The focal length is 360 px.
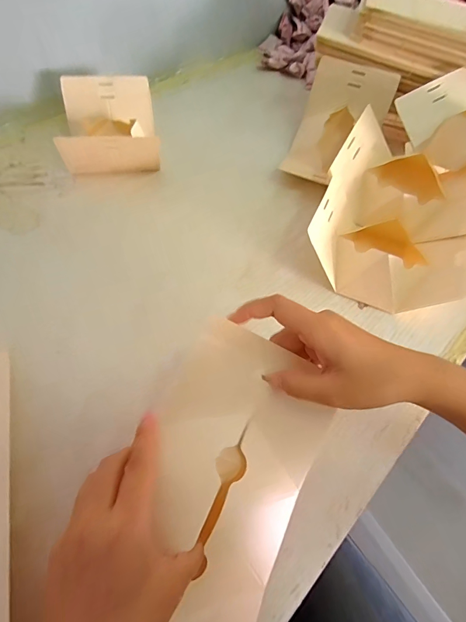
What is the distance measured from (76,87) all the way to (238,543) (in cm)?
60.7

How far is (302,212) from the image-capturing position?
49.0 centimetres

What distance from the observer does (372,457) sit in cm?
32.5

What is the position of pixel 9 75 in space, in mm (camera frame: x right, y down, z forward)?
(-333, -349, 531)

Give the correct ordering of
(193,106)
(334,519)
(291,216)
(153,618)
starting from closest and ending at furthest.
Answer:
(153,618)
(334,519)
(291,216)
(193,106)

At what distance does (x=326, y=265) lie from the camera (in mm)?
409

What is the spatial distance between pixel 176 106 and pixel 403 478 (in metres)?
0.996

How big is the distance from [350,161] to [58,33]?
18.99 inches

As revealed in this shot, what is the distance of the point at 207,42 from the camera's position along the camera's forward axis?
2.464ft

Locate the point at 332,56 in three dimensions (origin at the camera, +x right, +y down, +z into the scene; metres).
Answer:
(0.155, -0.396, 0.556)

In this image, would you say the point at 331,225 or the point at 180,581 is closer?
the point at 180,581

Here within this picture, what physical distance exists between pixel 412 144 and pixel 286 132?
7.66 inches

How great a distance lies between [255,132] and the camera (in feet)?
1.987

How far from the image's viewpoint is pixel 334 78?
1.867ft

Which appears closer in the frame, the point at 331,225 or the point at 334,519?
the point at 334,519

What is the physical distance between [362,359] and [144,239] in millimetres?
311

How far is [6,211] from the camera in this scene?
467 mm

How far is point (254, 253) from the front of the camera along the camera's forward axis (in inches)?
17.90

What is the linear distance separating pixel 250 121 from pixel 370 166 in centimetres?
24.7

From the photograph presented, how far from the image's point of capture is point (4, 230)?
17.54 inches

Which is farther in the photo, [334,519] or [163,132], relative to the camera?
[163,132]

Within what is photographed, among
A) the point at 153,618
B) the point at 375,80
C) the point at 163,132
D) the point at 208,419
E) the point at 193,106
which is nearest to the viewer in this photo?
the point at 153,618

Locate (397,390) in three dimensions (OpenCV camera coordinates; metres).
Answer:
(0.108, 0.052, 0.234)
